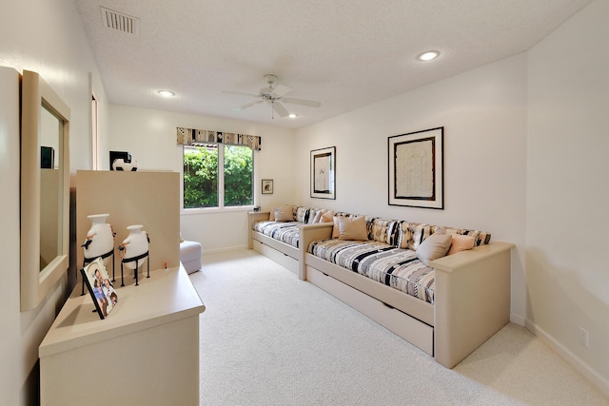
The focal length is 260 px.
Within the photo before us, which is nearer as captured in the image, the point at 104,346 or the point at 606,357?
the point at 104,346

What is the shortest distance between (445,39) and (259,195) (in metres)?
4.18

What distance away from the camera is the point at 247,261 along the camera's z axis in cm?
459

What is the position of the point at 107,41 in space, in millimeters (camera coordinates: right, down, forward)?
(-1762, -1443, 2311)

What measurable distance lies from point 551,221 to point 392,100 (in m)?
2.40

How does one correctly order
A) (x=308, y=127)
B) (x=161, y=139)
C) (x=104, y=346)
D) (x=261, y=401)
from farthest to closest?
(x=308, y=127) → (x=161, y=139) → (x=261, y=401) → (x=104, y=346)

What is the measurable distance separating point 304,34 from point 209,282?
314 centimetres

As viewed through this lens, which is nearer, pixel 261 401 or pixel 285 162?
pixel 261 401

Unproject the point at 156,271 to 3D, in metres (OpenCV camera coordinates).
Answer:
(-0.89, 0.41, 1.56)

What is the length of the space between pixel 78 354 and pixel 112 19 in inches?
92.5

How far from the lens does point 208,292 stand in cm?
323

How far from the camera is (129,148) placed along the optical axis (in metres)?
4.23

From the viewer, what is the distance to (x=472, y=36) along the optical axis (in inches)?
87.5

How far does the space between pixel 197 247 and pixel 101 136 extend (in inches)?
74.4

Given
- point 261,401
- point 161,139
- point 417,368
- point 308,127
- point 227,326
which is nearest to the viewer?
point 261,401

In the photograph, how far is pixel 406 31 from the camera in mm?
2154

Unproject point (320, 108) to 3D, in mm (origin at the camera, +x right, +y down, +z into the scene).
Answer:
(264, -1583, 4352)

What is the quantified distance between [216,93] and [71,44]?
2021 mm

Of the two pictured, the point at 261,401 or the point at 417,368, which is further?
the point at 417,368

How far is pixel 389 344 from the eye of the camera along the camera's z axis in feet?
7.24

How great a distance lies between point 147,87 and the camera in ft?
11.3

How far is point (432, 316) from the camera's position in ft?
6.67

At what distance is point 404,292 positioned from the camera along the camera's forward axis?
228 centimetres
